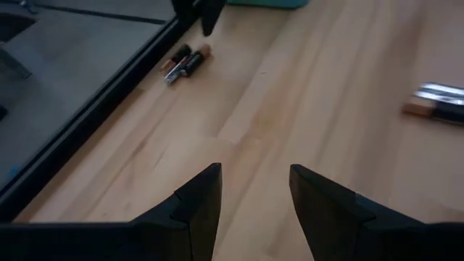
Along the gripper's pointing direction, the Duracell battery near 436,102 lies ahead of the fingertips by 0.08 m.
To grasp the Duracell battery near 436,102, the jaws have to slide right.
